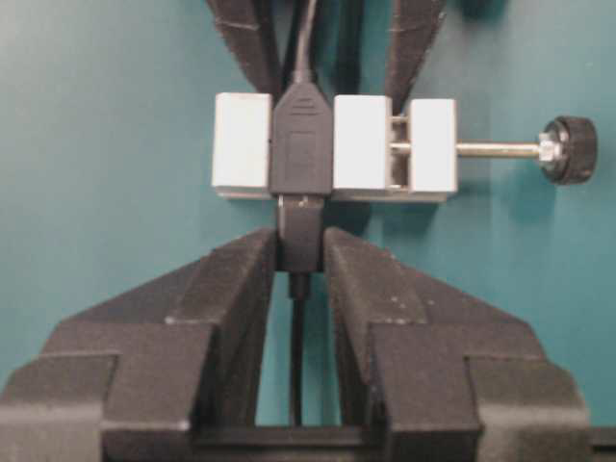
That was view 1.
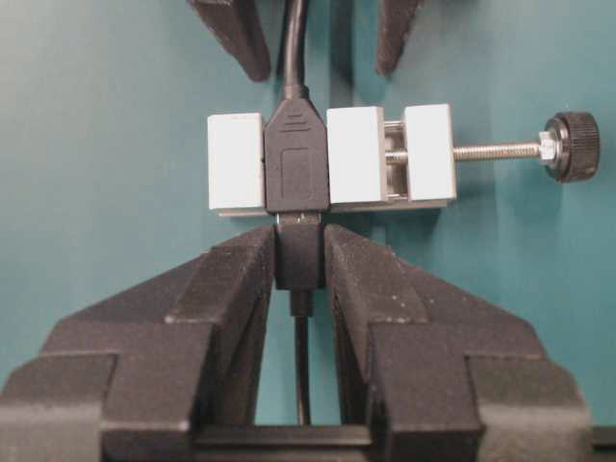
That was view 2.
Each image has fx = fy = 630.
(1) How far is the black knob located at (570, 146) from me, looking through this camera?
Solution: 14.2 centimetres
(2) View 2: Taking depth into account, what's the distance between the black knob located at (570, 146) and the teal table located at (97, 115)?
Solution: 13.7 centimetres
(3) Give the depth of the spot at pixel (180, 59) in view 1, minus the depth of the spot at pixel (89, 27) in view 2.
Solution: -4.7 centimetres
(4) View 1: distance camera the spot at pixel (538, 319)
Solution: 14.4 centimetres
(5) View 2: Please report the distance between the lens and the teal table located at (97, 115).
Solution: 19.5 centimetres
